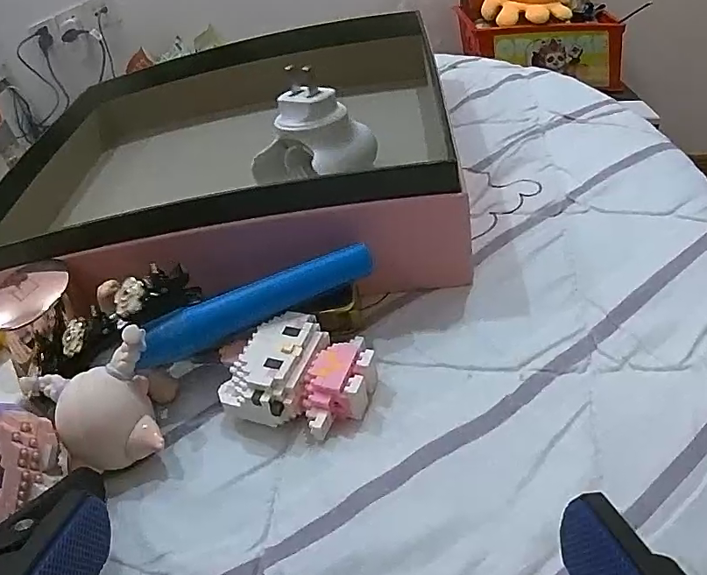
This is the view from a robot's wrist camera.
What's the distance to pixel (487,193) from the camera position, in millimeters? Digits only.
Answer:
275
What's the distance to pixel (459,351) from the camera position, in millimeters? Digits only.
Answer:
204
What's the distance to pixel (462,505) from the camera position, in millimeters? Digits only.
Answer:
157
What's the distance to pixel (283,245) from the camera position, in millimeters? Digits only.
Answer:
222
